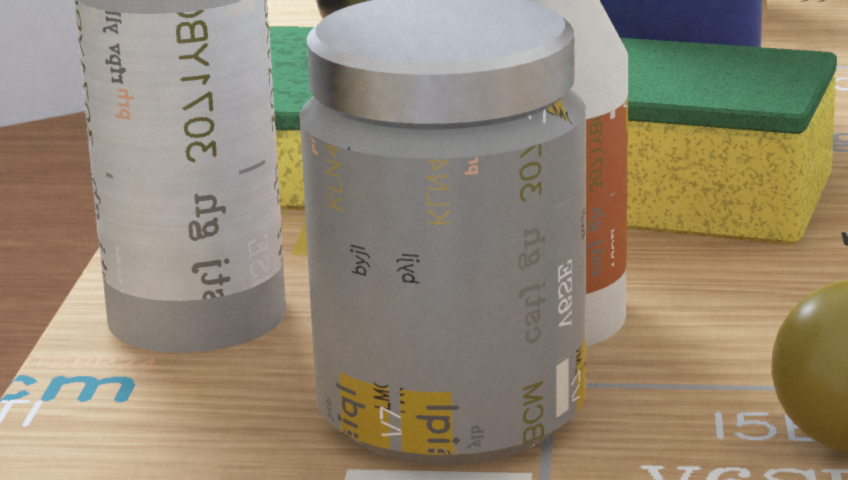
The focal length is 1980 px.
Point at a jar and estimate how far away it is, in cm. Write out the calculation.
Position in the image: (446, 226)
Edge pixels: (306, 232), (585, 232)
Size in pixels = 585 - 306 = 279 px
Real size ≈ 6.4 cm
Distance from the camera = focal length · real size / size in pixels = 1980 · 6.4 / 279 = 45.4 cm
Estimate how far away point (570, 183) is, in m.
0.443
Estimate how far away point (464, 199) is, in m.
0.427
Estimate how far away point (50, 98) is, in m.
3.618
